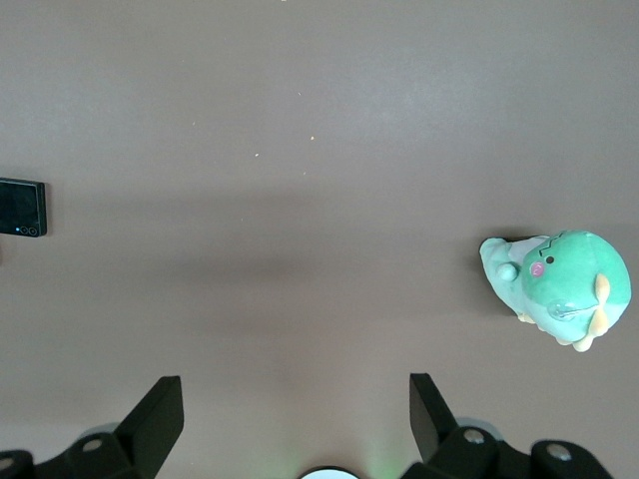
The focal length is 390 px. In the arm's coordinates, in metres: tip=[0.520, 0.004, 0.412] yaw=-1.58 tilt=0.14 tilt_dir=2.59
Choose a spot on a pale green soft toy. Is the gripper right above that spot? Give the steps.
Pale green soft toy: at (564, 281)
Spot straight below the gripper: (332, 215)
Error right in the image: about 0.249 m
Error up in the image: about -0.043 m
Image right, in the arm's axes = (cos(yaw), sin(yaw)) = (cos(-1.58), sin(-1.58)) = (-0.009, -1.000)
Image up, in the arm's axes = (-sin(yaw), cos(yaw)) = (1.000, -0.009)
Move = error right * image right + error up * image up = 0.249 * (-0.009, -1.000) + (-0.043) * (1.000, -0.009) = (-0.045, -0.249) m
Target = tip + move = (0.520, 0.004) + (-0.045, -0.249) = (0.475, -0.245) m
Length of the move = sqrt((-0.045)^2 + (-0.249)^2) = 0.253 m
Lined up (within 0.02 m)? 0.253 >= 0.02, so no
